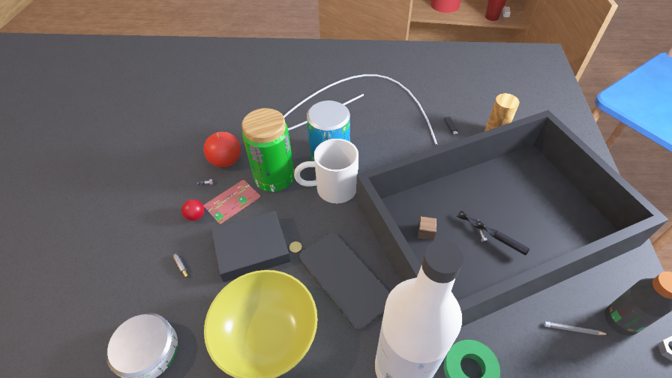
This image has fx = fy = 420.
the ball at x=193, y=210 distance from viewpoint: 696 millimetres
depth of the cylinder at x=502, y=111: 764 millimetres
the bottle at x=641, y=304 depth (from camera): 535 millimetres
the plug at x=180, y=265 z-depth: 658 millimetres
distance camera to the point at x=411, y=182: 738 millimetres
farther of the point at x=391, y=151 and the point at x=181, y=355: the point at x=391, y=151
